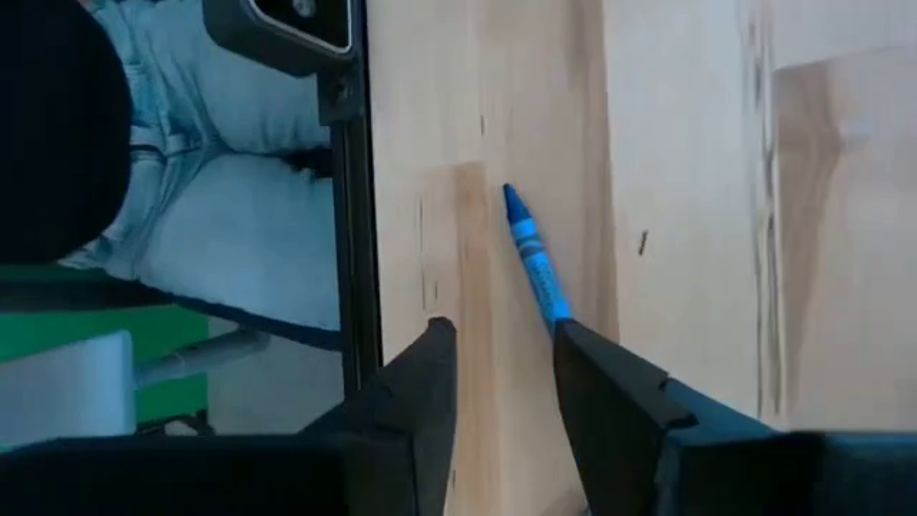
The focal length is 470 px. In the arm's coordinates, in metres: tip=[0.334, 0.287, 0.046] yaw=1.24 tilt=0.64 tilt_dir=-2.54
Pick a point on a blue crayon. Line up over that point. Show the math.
Blue crayon: at (523, 228)
Where the gripper would land: (579, 315)
Gap right in the picture ≈ -0.018 m
Gap up in the picture ≈ 0.028 m
Picture right, in the arm's axes = (cos(yaw), sin(yaw)) = (cos(1.24), sin(1.24)) = (0.325, 0.946)
Picture up, in the arm's axes = (-sin(yaw), cos(yaw)) = (-0.946, 0.325)
Move = gap right × picture right + gap up × picture up = -0.018 × (0.325, 0.946) + 0.028 × (-0.946, 0.325) = (-0.032, -0.008) m
Target = tip + move = (0.334, 0.287) + (-0.032, -0.008) = (0.302, 0.279) m
Distance to move = √((-0.032)² + (-0.008)²) = 0.033 m
Already lined up (within 0.02 m)? 0.033 ≥ 0.02, so no
